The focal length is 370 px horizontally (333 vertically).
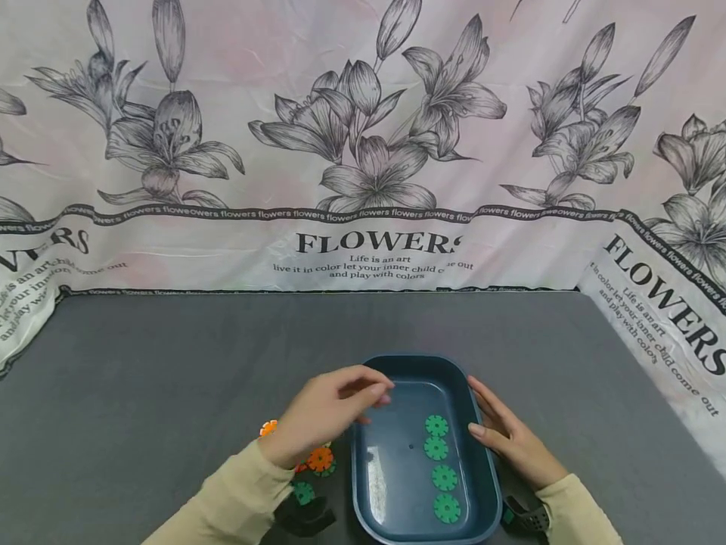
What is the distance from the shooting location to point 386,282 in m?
0.708

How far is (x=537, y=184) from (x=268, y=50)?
0.437m

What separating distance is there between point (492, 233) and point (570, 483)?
41.3 centimetres

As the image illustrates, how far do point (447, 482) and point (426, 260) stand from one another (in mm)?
382

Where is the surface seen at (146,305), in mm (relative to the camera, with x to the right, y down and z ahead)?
(-389, 65, 663)

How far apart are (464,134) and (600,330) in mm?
480

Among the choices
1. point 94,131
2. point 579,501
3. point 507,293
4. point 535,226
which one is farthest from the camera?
point 507,293

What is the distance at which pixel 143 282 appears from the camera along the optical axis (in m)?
0.646

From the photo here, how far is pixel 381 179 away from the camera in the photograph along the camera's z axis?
554 mm

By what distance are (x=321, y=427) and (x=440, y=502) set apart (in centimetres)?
22.5

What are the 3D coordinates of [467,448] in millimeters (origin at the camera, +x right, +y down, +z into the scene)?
(141, 264, 494)

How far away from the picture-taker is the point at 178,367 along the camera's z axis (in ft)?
1.866

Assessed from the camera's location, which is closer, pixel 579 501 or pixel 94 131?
pixel 579 501

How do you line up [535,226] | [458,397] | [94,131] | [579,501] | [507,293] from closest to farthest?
1. [579,501]
2. [94,131]
3. [458,397]
4. [535,226]
5. [507,293]

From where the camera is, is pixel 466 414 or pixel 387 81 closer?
pixel 387 81

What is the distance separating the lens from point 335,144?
1.678 feet

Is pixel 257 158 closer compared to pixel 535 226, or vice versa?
pixel 257 158

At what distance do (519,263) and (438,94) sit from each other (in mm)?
383

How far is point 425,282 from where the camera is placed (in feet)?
2.327

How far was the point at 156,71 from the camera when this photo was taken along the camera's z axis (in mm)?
404

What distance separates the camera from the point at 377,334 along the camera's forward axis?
25.09 inches

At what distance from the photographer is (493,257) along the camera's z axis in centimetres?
68.3

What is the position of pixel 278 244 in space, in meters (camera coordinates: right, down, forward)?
(-0.142, -0.052, 0.622)
